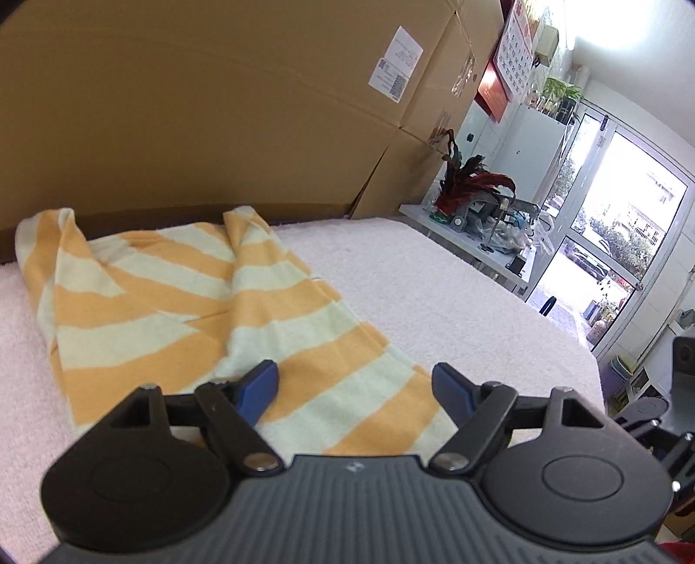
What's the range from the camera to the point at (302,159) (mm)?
The depth is 334 millimetres.
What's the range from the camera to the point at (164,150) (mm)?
The depth is 202 millimetres.
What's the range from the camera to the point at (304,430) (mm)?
The depth is 133 millimetres.
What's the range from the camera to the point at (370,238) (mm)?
The depth is 410 millimetres.
